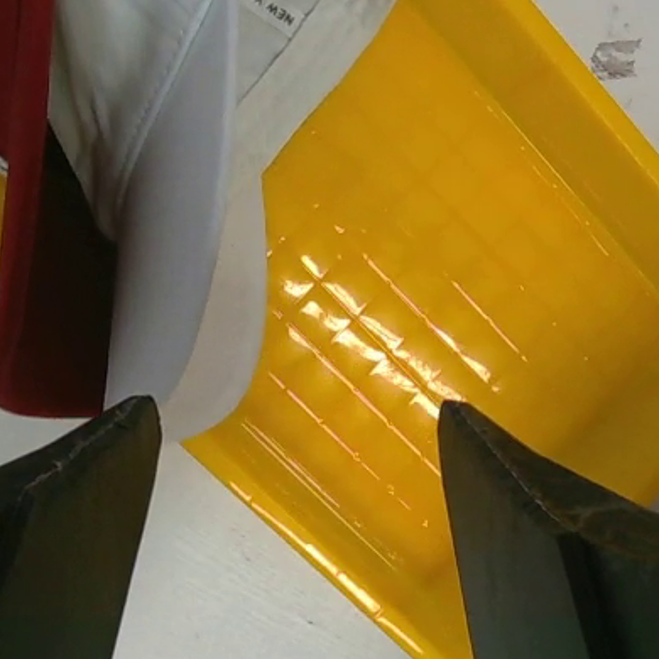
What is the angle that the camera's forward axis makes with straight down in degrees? 9
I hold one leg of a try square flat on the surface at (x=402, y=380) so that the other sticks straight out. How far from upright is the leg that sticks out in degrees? 1
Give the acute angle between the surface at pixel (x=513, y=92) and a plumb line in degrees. 9
